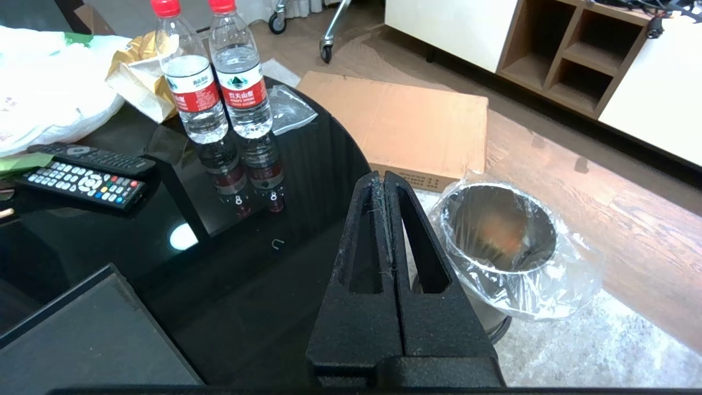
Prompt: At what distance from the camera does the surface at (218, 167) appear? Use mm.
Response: About 533 mm.

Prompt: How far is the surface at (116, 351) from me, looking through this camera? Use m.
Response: It's 0.357 m away.

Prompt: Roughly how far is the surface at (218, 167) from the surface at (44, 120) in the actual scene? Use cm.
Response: Best guess: 25.2 cm.

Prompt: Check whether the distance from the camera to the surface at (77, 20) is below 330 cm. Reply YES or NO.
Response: YES

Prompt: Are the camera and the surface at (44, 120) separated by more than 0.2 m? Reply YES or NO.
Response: YES

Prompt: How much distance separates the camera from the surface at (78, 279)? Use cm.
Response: Estimated at 41.3 cm.

